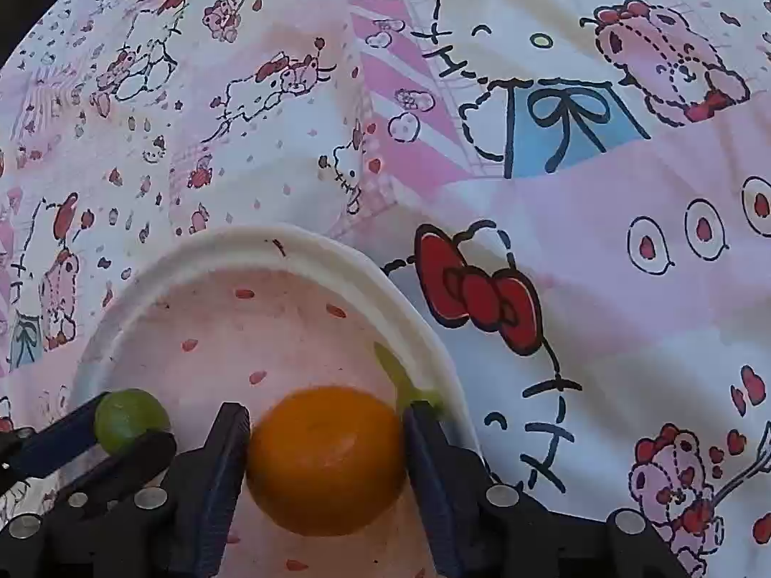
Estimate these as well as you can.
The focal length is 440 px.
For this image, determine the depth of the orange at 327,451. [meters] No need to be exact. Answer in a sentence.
The distance between the lens and the orange at 327,451 is 0.10 m.
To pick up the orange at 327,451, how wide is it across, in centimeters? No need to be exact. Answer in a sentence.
The real-world width of the orange at 327,451 is close to 4 cm.
